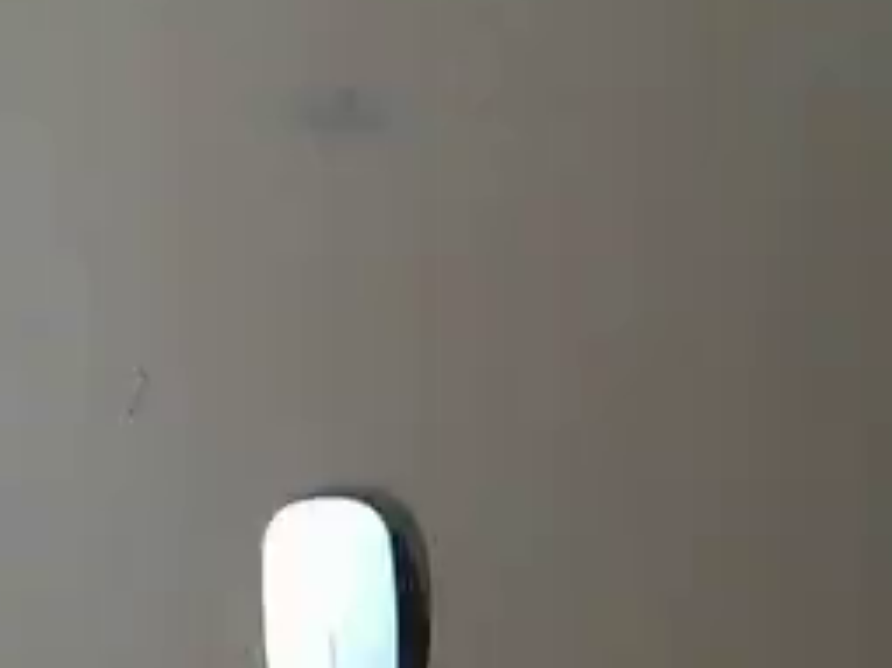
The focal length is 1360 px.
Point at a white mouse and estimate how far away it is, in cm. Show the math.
Location: (327, 550)
Edge pixels: (264, 622), (400, 622)
Size in the image = 400 - 264 = 136 px
Physical size ≈ 6.0 cm
Depth = focal length × physical size / size in the image = 1360 × 6.0 / 136 = 60.0 cm
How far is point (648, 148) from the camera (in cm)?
57.0
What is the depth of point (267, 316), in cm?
58.6
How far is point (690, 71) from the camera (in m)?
0.564
